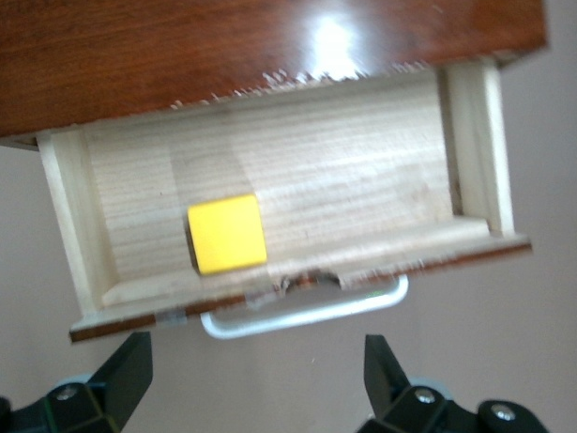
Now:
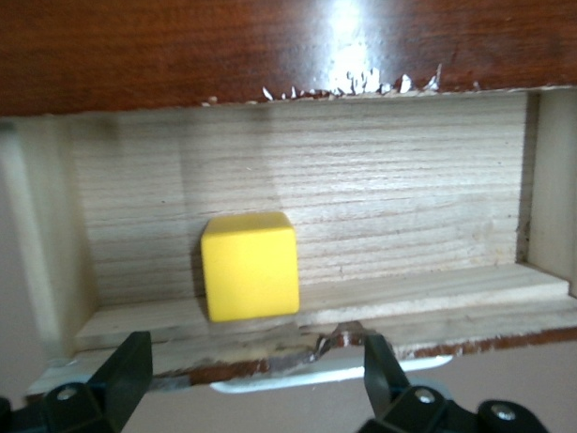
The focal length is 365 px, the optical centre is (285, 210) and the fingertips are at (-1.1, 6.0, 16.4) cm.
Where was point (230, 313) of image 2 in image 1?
[214, 265]
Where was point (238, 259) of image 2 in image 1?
[215, 223]
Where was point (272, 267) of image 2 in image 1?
[242, 228]
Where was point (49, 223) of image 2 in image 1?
[78, 209]
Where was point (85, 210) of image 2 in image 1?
[104, 206]
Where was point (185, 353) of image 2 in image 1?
[182, 297]
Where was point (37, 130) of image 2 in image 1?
[66, 145]
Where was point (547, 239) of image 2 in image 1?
[470, 191]
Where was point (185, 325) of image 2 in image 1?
[183, 281]
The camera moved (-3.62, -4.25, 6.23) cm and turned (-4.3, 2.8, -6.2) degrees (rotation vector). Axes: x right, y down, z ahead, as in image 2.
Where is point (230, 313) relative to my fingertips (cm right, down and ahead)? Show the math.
In image 1: (214, 265)
Lens distortion: small
Corrected for the turn = (214, 265) rotated by (4.3, -2.8, 6.2) degrees = (192, 229)
Parallax in y = 229 − 313 = -84 px
Pixels from centre = 229 − 210 = 19 px
Depth = (focal length × move down − pixels from centre × move ahead) ÷ parallax = (365 × (-4.25) − 19 × 6.23) ÷ (-84) = (-1551.25 − 118.37) ÷ (-84) = -1669.62 ÷ (-84) = 19.9 cm
Right of the camera = (x − centre x) × depth ÷ focal length = (230 − 285) × 19.9 ÷ 365 = -3.0 cm
Down from the camera = (y − centre y) × depth ÷ focal length = (313 − 210) × 19.9 ÷ 365 = 5.6 cm
Offset = (right, down, depth) − fingertips = (-3.0, 5.6, 19.9) − (-1.1, 6.0, 16.4) = (-1.9, -0.4, 3.5) cm
Would closing now pinch that exact spot? no
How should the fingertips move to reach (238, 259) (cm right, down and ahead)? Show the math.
In image 1: (215, 223)
Lens distortion: small
Corrected for the turn = (215, 223) rotated by (4.3, -2.8, 6.2) degrees = (197, 187)
Parallax in y = 187 − 259 = -72 px
Pixels from centre = 187 − 210 = -23 px
Depth = (focal length × move down − pixels from centre × move ahead) ÷ parallax = (365 × (-4.25) − (-23) × 6.23) ÷ (-72) = (-1551.25 − (-143.29)) ÷ (-72) = -1407.96 ÷ (-72) = 19.6 cm
Right of the camera = (x − centre x) × depth ÷ focal length = (238 − 285) × 19.6 ÷ 365 = -2.5 cm
Down from the camera = (y − centre y) × depth ÷ focal length = (259 − 210) × 19.6 ÷ 365 = 2.6 cm
Offset = (right, down, depth) − fingertips = (-2.5, 2.6, 19.6) − (-1.1, 6.0, 16.4) = (-1.4, -3.4, 3.2) cm
Would closing now pinch that exact spot? no
